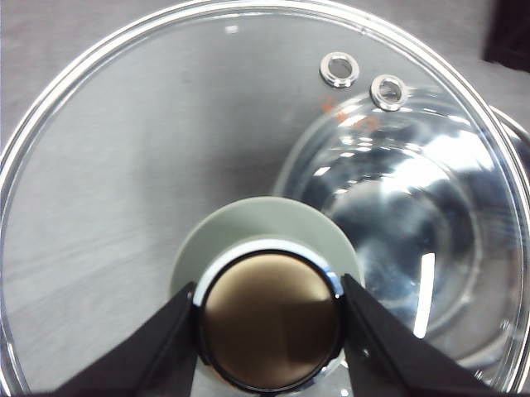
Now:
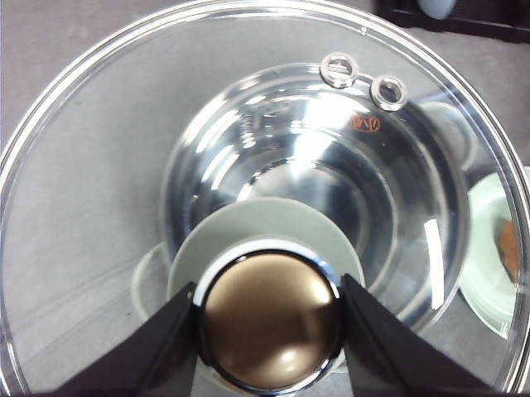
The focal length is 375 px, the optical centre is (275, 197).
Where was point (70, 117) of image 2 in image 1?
[177, 93]
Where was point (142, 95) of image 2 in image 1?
[247, 85]
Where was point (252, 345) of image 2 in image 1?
on the gripper
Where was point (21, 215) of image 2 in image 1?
[116, 175]
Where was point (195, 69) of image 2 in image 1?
[301, 69]
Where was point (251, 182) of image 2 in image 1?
[347, 190]
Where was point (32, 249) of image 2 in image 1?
[120, 209]
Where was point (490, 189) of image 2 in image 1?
out of view
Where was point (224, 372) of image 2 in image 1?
on the gripper
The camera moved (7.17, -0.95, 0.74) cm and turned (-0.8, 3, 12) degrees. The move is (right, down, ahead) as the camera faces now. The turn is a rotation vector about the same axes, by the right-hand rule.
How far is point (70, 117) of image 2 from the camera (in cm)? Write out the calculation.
Match in image 1: (177, 93)
Lens distortion: small
Without the rotation = (177, 93) rotated by (0.8, -3, -12) degrees = (135, 111)
Shift in x = 135 − 70 = 65 px
Pixels from centre = 135 − 275 = -140 px
Depth = (focal length × move right − pixels from centre × move ahead) ÷ shift = (375 × 7.17 − (-140) × 0.74) ÷ 65 = (2688.75 − (-103.6)) ÷ 65 = 2792.35 ÷ 65 = 43.0 cm
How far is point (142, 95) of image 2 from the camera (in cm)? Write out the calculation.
Match in image 1: (247, 85)
Lens distortion: small
Without the rotation = (247, 85) rotated by (0.8, -3, -12) degrees = (204, 89)
Shift in x = 204 − 142 = 62 px
Pixels from centre = 204 − 275 = -71 px
Depth = (focal length × move right − pixels from centre × move ahead) ÷ shift = (375 × 7.17 − (-71) × 0.74) ÷ 62 = (2688.75 − (-52.54)) ÷ 62 = 2741.29 ÷ 62 = 44.2 cm
